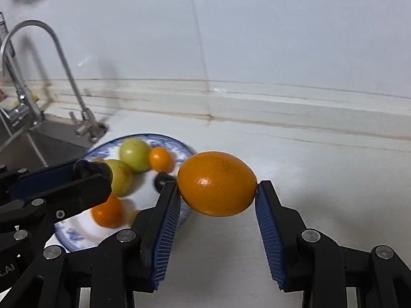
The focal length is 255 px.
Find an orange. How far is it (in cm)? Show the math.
Location: (217, 188)
Edges: (177, 184), (257, 184)
Span in pixels = 257 - 177 = 80 px
Real span ≈ 3.6 cm
Distance = focal length × real span / span in pixels = 255 × 3.6 / 80 = 11.5 cm
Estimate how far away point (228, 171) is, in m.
0.108
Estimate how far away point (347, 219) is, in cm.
23.4
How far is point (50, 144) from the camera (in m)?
0.474
